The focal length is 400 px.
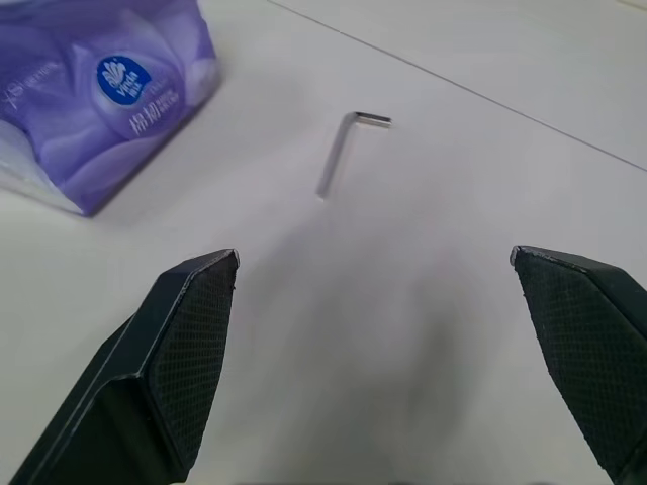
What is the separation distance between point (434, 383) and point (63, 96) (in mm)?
188

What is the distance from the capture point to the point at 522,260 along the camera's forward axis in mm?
101

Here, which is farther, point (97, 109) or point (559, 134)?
point (559, 134)

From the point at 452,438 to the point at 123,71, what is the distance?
204mm

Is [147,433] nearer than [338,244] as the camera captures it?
Yes

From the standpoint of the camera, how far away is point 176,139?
8.23 inches

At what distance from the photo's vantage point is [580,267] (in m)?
0.078

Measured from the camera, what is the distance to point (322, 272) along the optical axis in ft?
0.553

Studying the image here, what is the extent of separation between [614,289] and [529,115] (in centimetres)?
23.2

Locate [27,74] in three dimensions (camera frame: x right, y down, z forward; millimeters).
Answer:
(-115, -65, 154)

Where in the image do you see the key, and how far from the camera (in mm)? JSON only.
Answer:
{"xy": [336, 152], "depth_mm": 219}

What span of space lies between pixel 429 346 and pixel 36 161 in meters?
0.174

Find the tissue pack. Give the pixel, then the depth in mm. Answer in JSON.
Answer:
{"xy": [97, 97], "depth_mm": 176}

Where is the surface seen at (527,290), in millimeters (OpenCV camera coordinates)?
(51, 12, 98)

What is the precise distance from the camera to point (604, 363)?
69 millimetres

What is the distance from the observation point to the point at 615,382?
0.067 metres

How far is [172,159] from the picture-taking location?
0.201m

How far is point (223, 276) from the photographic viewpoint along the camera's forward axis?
0.304ft
